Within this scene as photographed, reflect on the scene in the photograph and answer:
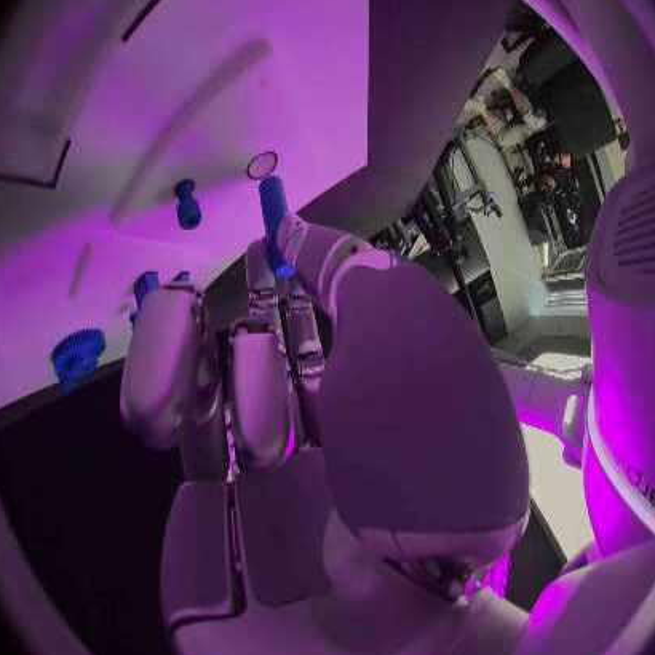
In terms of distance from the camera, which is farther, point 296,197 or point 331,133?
point 296,197

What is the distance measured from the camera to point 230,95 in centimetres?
7.0

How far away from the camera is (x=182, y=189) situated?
9.5cm

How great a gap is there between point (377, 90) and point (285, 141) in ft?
0.24

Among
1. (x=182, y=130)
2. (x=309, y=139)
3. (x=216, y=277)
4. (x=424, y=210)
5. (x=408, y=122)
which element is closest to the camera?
(x=182, y=130)

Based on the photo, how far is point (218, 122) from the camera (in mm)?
78

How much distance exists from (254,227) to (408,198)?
38.2 centimetres

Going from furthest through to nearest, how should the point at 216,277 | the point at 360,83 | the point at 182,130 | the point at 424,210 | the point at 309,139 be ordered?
the point at 424,210 > the point at 216,277 > the point at 309,139 > the point at 360,83 > the point at 182,130

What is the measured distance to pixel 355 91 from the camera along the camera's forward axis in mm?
107

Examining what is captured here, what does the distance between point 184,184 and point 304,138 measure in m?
0.08

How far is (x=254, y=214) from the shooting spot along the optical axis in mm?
178

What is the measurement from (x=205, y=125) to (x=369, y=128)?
0.14m

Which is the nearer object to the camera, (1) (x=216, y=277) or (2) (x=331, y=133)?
(2) (x=331, y=133)

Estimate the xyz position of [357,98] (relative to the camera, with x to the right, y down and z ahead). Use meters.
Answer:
(0.018, -0.125, 0.114)

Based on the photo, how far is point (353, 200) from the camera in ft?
0.95

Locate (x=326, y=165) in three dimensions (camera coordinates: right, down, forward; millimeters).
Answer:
(-2, -117, 173)

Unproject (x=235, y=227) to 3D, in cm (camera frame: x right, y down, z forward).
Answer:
(-8.4, -7.1, 17.8)

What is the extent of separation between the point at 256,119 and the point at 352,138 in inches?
3.74

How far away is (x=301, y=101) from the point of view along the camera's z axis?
96 millimetres

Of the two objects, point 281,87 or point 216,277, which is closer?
point 281,87

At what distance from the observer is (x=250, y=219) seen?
18.0cm

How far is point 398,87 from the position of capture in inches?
4.63

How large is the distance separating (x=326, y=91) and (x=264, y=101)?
4.0 centimetres
